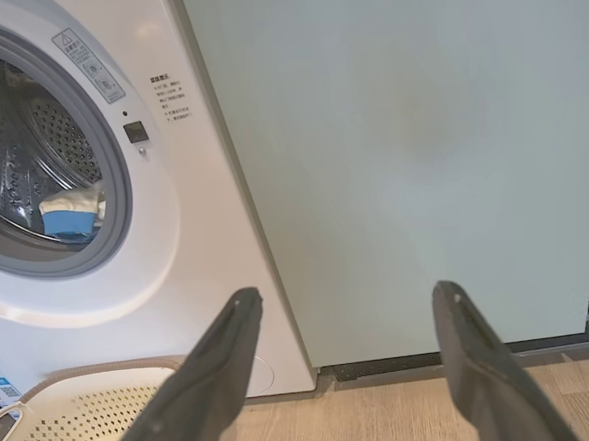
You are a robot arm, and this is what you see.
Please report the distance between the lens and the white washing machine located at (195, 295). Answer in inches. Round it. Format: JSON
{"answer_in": 24}
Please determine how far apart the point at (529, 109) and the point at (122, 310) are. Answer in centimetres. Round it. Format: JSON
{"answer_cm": 60}
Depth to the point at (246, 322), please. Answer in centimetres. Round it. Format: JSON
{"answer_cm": 9}
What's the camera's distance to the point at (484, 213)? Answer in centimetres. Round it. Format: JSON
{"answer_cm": 49}
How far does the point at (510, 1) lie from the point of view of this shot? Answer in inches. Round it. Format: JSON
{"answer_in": 15}
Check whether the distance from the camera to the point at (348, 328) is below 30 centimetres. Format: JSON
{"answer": false}
